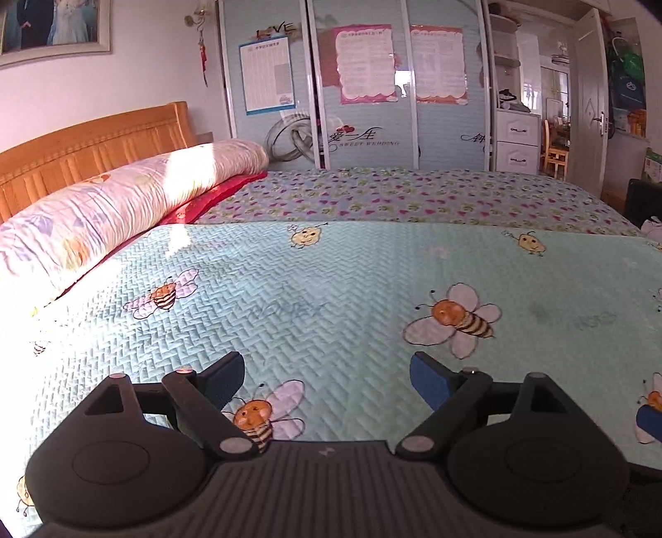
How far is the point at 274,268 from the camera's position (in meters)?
0.63

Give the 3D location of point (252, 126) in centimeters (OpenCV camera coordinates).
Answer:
(-59.7, -124.5, 221.0)

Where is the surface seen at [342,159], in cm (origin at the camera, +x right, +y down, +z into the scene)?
(12.2, -92.1, 222.6)

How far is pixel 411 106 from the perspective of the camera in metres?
1.90

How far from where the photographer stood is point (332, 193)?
3.563ft

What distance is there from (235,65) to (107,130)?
4.770 ft

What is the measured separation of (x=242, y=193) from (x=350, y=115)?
126.2 centimetres

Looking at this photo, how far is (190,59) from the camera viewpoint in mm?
1562

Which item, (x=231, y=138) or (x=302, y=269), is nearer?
(x=302, y=269)

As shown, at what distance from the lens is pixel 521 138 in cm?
177.1

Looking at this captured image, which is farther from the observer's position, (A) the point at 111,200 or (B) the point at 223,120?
(B) the point at 223,120

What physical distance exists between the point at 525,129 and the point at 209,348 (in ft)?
7.94

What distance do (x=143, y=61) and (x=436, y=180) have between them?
1718 millimetres

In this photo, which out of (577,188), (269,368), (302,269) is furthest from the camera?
(577,188)

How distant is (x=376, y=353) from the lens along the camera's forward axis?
1.327 ft

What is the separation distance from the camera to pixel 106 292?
58.9 centimetres

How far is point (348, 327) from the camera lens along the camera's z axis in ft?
1.50

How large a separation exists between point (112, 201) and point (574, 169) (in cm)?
351.5

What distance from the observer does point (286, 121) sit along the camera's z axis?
2145 mm

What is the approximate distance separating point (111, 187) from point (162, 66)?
4.092ft

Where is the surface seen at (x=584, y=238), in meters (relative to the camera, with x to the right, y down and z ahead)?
(0.717, -0.118, 0.626)

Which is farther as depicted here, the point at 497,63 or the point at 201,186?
the point at 497,63

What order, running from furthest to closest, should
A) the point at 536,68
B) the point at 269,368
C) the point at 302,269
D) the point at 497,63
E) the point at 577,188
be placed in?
1. the point at 536,68
2. the point at 497,63
3. the point at 577,188
4. the point at 302,269
5. the point at 269,368
